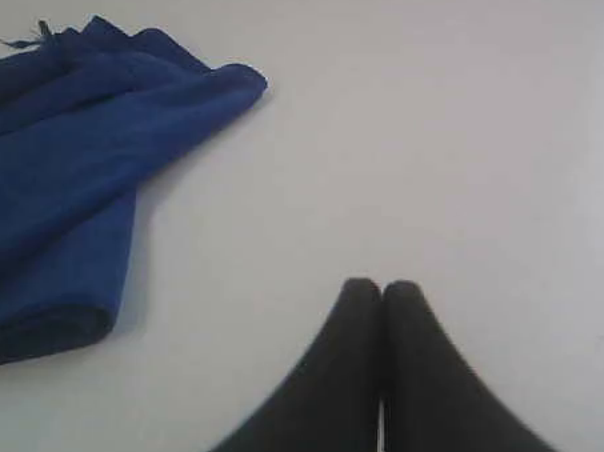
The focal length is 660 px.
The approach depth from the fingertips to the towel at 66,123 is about 0.301 metres.
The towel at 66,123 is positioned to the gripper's left.
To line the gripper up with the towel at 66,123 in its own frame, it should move 0.195 metres to the left and 0.054 metres down.
